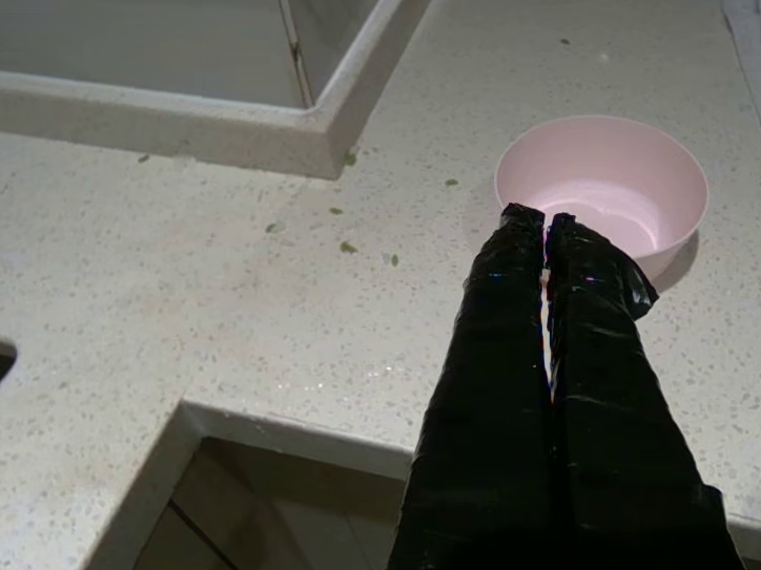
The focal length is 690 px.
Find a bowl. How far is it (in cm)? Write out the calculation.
Location: (601, 186)
Opposite edges: (519, 136), (698, 224)
Span in pixels = sqrt((698 - 519)**2 + (224 - 136)**2) = 199 px
Real span ~ 12.6 cm
Depth = focal length * real span / span in pixels = 690 * 12.6 / 199 = 43.7 cm
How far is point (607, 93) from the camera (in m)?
0.493
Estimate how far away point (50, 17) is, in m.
0.405
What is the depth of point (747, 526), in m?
0.306
